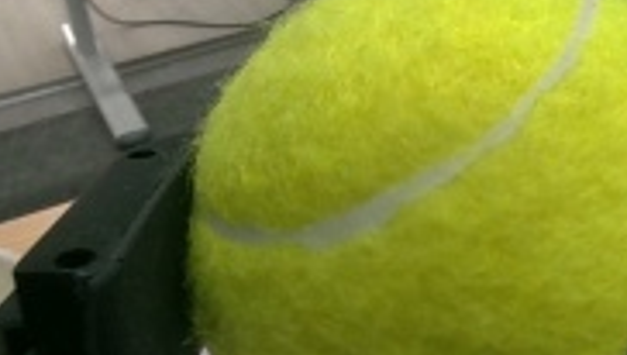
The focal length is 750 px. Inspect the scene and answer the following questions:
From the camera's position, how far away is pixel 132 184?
0.097 meters

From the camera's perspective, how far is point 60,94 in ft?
5.898

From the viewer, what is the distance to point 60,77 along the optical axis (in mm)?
1861

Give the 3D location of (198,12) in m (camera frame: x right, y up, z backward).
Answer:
(-0.301, 0.441, -2.126)

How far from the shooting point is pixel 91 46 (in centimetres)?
183.9

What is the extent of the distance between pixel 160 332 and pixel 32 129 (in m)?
1.706

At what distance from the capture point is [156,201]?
0.093 metres

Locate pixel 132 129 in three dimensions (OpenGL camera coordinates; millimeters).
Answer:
(-364, 95, -1615)

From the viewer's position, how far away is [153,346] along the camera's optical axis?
0.292ft

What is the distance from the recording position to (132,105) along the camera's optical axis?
5.524 ft

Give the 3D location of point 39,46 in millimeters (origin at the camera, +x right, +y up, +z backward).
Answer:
(-660, 314, -1971)

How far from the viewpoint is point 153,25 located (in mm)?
2062

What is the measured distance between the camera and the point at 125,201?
0.092 metres
